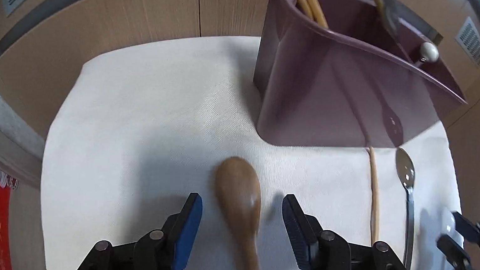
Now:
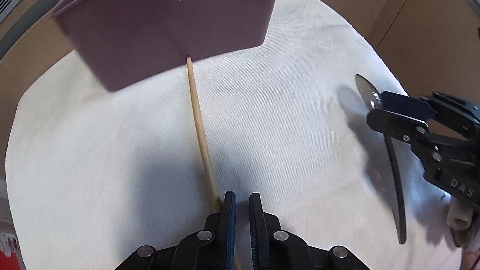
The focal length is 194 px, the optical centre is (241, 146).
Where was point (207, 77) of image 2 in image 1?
[369, 173]
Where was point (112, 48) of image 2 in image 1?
[329, 116]
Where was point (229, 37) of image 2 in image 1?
[395, 141]
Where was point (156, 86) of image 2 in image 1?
[327, 164]
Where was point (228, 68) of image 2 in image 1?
[382, 169]
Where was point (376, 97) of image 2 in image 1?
[453, 224]
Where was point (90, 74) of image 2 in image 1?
[230, 94]
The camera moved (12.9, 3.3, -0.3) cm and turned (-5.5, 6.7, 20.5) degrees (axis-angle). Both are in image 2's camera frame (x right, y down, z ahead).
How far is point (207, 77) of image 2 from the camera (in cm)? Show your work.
In image 1: (369, 173)
Lens distortion: too large to triangulate
Depth by eye ≈ 16.4 cm
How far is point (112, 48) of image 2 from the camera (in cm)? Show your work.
In image 1: (329, 116)
Lens distortion: too large to triangulate
Depth by eye ≈ 11.1 cm
